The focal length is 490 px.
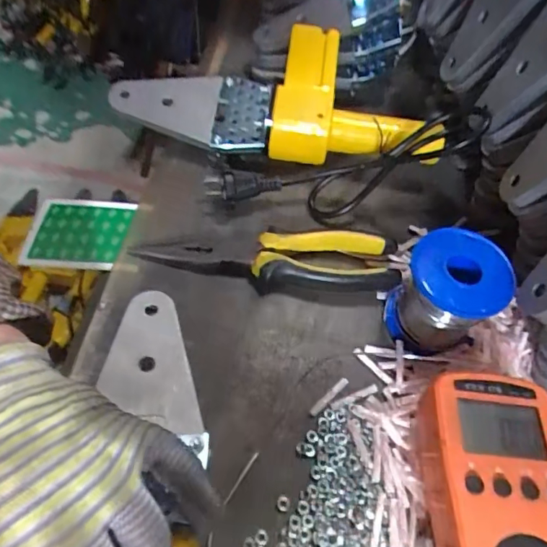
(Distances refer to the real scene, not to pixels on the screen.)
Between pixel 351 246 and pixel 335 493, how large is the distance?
16.9 cm

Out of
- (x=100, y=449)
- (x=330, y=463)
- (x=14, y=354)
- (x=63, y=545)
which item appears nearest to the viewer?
(x=63, y=545)

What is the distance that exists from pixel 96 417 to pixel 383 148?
27.9cm

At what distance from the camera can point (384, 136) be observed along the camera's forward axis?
377mm

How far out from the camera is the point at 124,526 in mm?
193

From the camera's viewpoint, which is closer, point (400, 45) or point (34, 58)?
point (400, 45)

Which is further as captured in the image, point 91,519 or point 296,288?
point 296,288

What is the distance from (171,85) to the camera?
15.83 inches

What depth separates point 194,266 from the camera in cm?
34.5

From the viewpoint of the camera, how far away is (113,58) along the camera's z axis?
203.3cm

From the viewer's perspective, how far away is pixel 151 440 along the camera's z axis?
215 mm

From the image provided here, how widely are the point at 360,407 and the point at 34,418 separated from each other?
0.185m

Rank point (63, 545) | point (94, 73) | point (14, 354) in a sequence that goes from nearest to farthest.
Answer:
point (63, 545)
point (14, 354)
point (94, 73)

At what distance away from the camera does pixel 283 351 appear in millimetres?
322

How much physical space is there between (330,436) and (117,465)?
0.134 metres

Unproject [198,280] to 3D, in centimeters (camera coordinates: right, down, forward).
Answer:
(-5.4, 0.5, 34.5)

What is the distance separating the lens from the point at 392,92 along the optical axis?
1.630 feet

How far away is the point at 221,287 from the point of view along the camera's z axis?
34.5cm

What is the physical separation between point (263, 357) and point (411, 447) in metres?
0.104

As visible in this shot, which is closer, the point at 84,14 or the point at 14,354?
the point at 14,354

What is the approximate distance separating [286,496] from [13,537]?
142mm

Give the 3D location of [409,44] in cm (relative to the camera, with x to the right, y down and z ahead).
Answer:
(12.7, -21.3, 45.3)

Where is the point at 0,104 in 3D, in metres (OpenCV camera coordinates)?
(-0.960, -0.595, 1.712)
